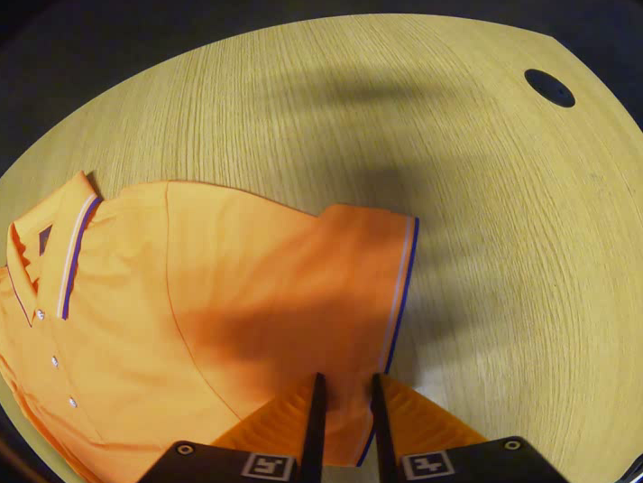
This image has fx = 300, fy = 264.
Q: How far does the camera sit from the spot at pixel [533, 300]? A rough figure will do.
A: 12 centimeters
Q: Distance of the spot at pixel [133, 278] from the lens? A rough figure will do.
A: 14 centimeters
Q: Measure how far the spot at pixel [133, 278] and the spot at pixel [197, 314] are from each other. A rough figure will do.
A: 5 centimeters
